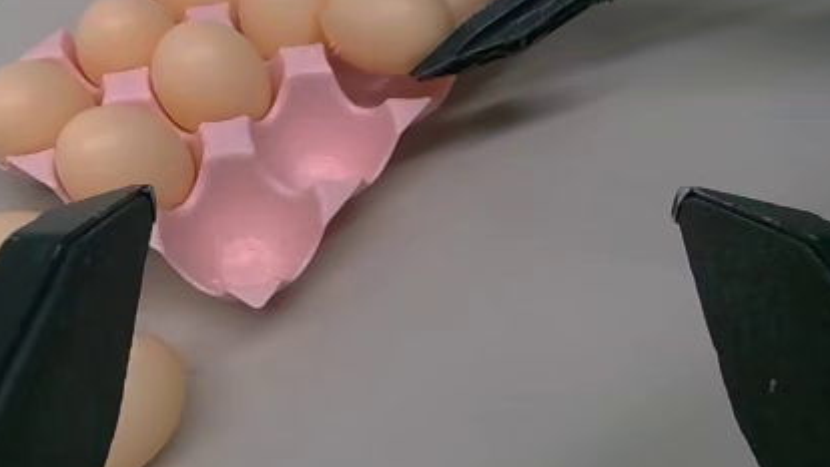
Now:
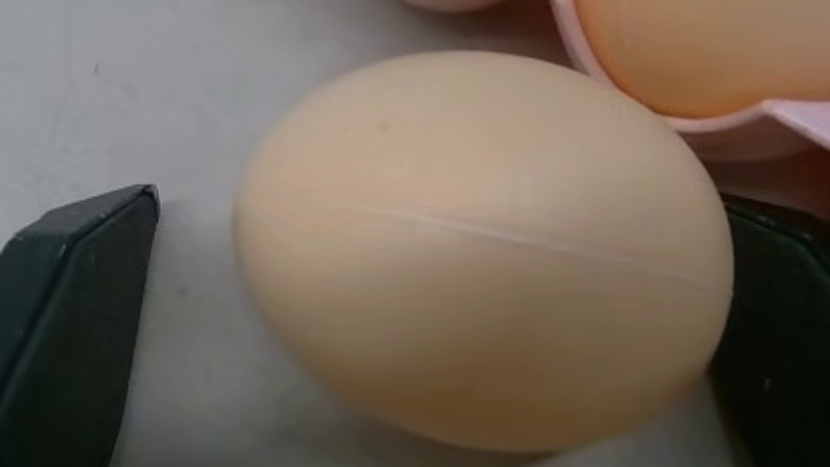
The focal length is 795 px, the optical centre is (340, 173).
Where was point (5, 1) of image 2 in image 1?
out of view
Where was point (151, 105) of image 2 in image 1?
out of view
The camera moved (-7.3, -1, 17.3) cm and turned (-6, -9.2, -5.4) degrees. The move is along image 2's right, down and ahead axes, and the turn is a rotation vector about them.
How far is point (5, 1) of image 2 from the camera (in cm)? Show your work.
Same point in image 1: out of view, so can't triangulate
Depth by eye ~ 13.1 cm
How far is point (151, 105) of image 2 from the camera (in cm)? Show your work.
Same point in image 1: out of view, so can't triangulate
Depth by eye ~ 11.7 cm
